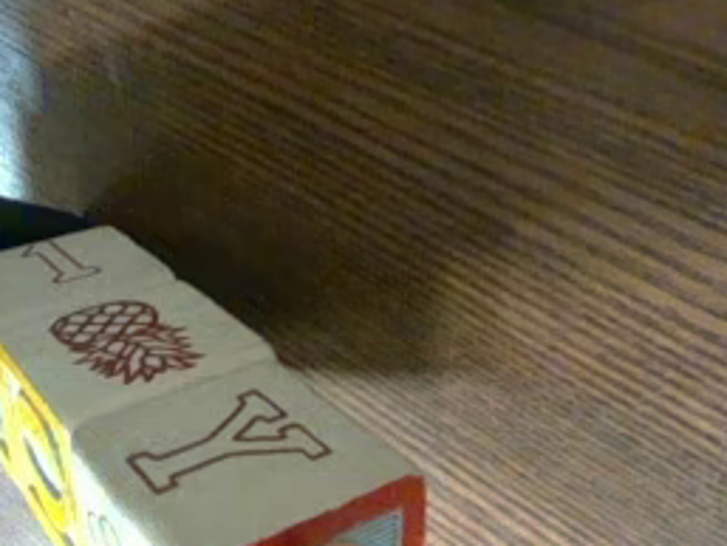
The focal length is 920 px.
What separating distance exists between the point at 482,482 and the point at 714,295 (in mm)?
45

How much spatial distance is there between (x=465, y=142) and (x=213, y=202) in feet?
0.16

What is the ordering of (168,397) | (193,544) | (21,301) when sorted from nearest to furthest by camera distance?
(193,544)
(168,397)
(21,301)

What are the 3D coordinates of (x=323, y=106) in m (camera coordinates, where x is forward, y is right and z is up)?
(0.135, -0.006, 0.024)

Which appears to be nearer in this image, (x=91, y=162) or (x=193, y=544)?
(x=193, y=544)

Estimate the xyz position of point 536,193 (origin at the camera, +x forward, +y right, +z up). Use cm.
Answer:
(12.0, 2.2, 1.0)

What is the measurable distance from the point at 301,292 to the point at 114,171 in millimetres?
46

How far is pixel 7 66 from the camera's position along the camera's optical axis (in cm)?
17.7

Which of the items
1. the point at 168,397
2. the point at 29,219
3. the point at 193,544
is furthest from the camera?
the point at 29,219

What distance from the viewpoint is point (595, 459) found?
0.12 m

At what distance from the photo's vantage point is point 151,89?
0.15m

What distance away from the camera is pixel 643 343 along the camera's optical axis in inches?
4.60

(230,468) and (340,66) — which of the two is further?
(340,66)

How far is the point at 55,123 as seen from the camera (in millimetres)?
172

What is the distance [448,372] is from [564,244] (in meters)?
0.03

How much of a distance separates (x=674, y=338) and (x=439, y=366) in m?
0.04

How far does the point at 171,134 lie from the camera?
6.09 inches

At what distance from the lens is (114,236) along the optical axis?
0.16 m

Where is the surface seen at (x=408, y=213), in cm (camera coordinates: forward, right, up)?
(13.2, 0.6, 0.8)

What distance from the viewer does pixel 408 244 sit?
133 millimetres

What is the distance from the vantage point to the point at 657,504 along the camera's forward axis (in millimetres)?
121

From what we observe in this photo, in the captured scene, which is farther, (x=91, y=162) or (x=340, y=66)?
(x=91, y=162)
